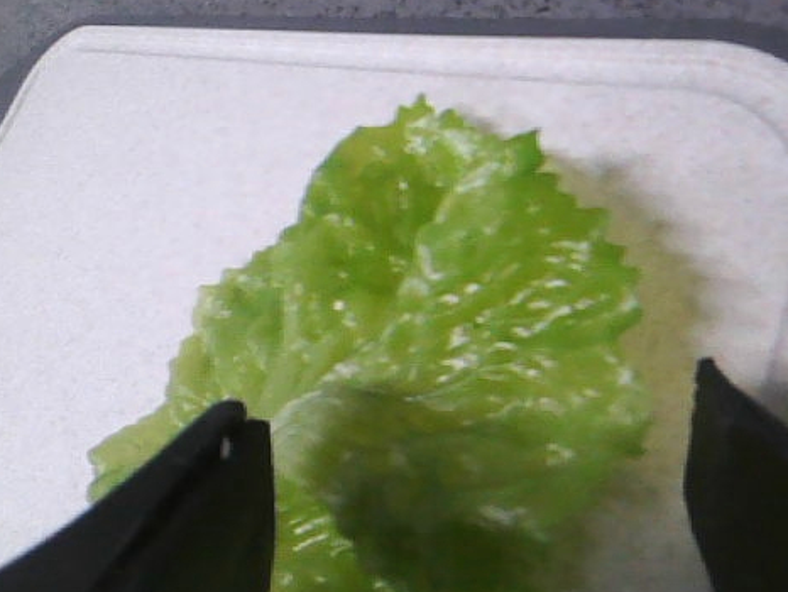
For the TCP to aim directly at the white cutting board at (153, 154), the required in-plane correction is 95 mm left and 4 mm up.
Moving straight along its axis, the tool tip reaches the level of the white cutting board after 143 mm.
